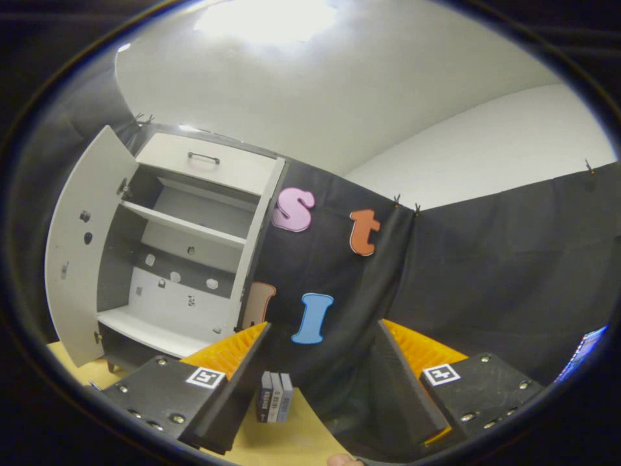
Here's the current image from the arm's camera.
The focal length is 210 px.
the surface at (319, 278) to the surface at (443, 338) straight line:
63 centimeters
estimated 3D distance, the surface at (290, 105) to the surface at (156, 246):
180 centimeters
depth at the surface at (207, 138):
57 centimeters
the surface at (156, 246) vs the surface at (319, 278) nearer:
the surface at (156, 246)
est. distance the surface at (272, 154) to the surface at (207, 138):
25 centimeters
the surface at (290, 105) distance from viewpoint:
162 centimeters
